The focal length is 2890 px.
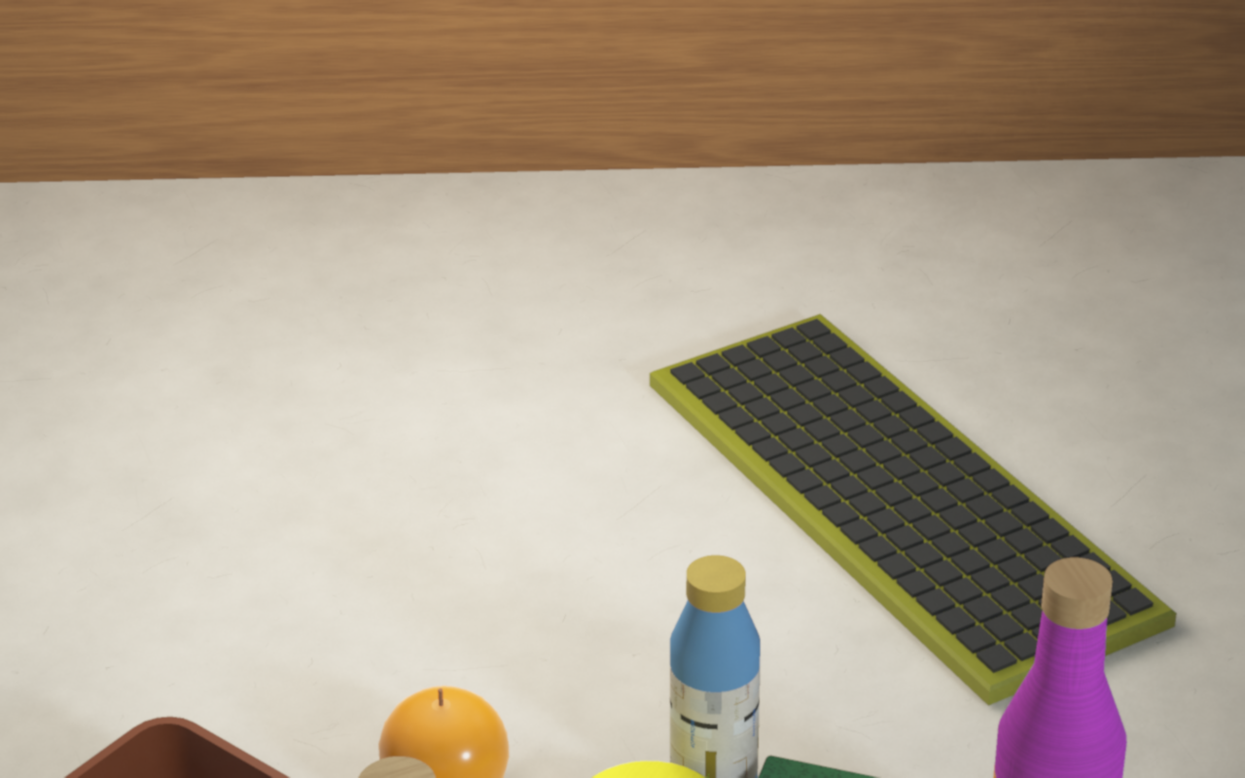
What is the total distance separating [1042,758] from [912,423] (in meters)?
0.46

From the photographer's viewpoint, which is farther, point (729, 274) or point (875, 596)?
point (729, 274)

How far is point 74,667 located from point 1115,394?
0.67 m

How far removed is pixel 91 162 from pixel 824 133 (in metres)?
0.52

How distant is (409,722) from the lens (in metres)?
1.48

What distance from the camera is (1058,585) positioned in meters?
1.29

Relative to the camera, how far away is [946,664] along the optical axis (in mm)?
1598

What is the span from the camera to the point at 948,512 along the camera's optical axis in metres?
1.69

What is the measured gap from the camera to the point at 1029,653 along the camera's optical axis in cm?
158.4

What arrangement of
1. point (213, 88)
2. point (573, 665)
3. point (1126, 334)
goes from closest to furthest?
point (573, 665) < point (1126, 334) < point (213, 88)

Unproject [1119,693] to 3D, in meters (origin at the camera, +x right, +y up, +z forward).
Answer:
(0.272, -0.167, 1.581)

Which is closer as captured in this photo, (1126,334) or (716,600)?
(716,600)

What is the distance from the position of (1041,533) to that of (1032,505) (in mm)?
27

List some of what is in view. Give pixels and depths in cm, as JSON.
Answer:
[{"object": "bottle", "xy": [715, 674], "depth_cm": 144.7}]

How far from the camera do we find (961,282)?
1.92 metres

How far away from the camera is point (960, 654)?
1.59m

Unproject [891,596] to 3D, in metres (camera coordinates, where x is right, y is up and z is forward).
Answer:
(0.152, -0.117, 1.632)

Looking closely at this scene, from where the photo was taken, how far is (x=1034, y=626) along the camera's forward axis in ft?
5.27
